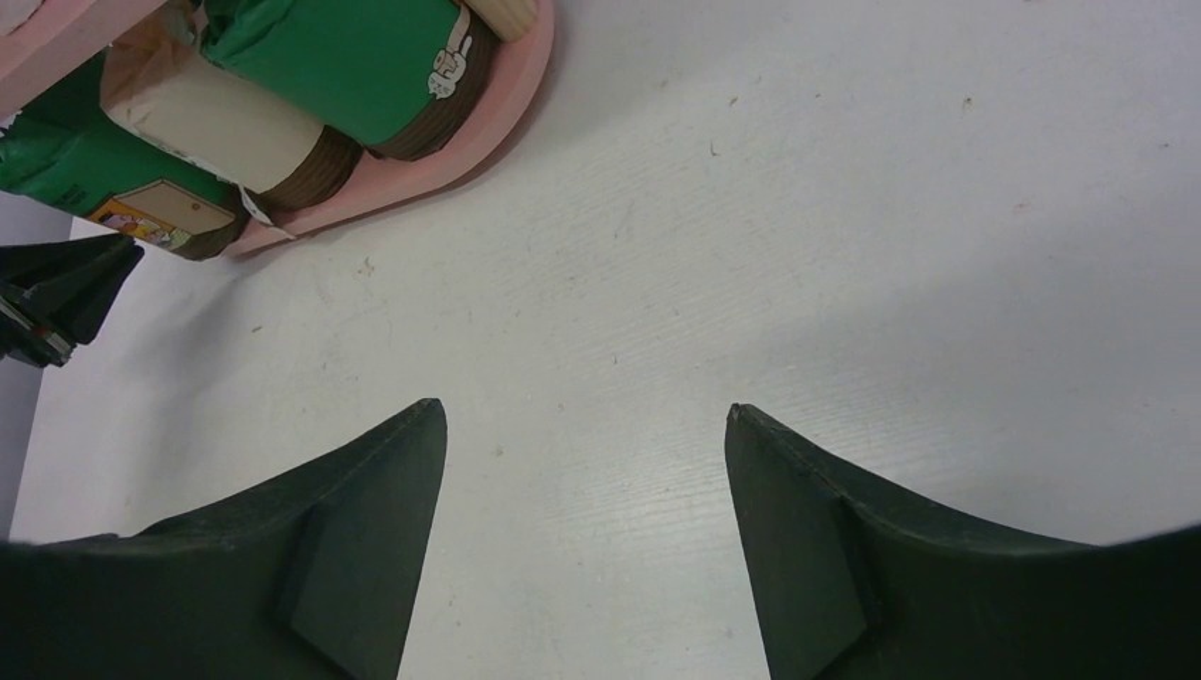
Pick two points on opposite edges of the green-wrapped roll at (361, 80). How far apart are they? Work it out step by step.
Actual size ≈ 12.6 cm
Edges: (248, 80), (486, 80)
Size in the image = 486 - 248 = 238 px
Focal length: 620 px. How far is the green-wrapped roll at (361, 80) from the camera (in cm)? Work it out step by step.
Depth = focal length · actual size / size in the image = 620 · 12.6 / 238 = 32.8 cm
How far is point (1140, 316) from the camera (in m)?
0.207
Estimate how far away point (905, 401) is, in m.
0.236
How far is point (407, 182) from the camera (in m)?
0.388
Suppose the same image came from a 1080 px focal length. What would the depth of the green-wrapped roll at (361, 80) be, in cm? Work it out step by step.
Depth = focal length · actual size / size in the image = 1080 · 12.6 / 238 = 57.2 cm
